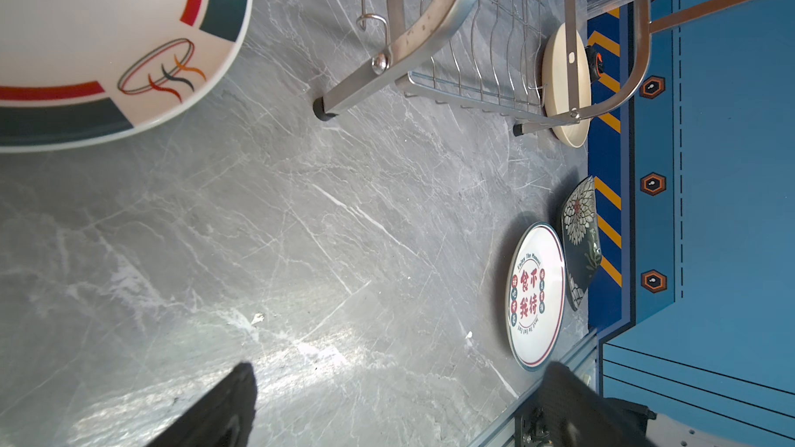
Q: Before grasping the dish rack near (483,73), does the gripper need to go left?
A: no
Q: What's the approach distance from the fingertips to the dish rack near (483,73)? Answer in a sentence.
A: To be level with the dish rack near (483,73), the gripper must still advance 342 mm.
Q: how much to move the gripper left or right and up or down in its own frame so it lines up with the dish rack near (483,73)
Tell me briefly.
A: Shift 109 mm to the right and 67 mm up.
